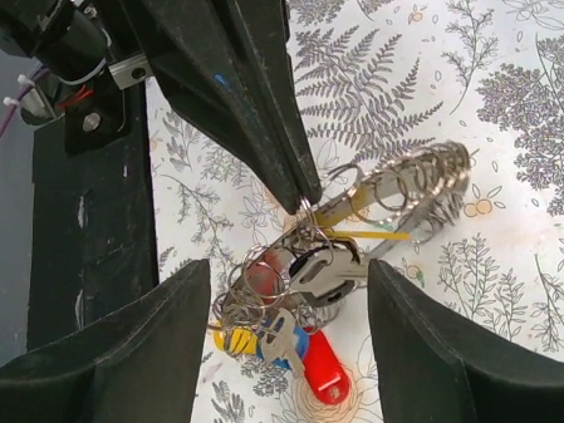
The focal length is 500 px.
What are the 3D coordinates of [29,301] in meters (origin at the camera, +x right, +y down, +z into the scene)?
(-0.209, 0.075, 0.411)

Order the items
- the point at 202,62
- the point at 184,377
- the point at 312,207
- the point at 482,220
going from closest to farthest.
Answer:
1. the point at 184,377
2. the point at 202,62
3. the point at 312,207
4. the point at 482,220

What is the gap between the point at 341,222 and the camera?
0.635ft

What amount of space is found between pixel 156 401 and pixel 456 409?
0.177ft

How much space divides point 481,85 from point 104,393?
32.4cm

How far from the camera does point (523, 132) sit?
0.304m

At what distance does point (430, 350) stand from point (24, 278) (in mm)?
425

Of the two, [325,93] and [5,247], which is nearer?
[325,93]

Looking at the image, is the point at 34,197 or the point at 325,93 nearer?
the point at 325,93

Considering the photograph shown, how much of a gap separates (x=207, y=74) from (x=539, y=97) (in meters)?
0.245

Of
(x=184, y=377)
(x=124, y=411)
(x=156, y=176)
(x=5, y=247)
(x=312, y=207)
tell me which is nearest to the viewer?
(x=124, y=411)

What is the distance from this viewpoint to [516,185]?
29.4cm

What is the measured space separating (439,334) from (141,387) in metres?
0.052

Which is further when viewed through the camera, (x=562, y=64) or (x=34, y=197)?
(x=34, y=197)

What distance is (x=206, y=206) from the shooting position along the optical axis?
1.239ft

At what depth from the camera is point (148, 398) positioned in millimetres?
87

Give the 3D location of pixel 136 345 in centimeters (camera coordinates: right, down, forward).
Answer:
(-2.4, 2.3, 8.3)

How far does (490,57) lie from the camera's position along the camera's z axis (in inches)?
13.12

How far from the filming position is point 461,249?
0.959 feet

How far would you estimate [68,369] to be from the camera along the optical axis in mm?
69

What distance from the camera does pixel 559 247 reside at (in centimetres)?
27.2

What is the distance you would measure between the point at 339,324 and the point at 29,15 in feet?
1.096

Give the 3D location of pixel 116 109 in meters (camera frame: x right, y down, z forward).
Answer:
(-0.152, -0.093, 0.454)
